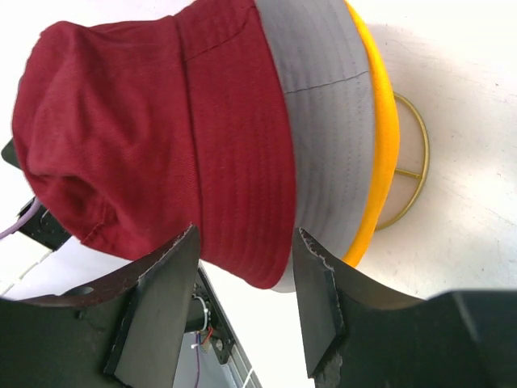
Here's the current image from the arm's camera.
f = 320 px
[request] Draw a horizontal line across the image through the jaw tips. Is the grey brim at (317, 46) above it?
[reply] Yes
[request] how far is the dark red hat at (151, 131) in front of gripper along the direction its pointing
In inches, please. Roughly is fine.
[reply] 2 in
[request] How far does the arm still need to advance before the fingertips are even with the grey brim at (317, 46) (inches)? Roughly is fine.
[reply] 4 in
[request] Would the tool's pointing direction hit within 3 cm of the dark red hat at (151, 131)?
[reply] No
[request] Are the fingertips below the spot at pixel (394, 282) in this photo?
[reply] No
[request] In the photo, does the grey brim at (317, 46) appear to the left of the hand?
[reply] No
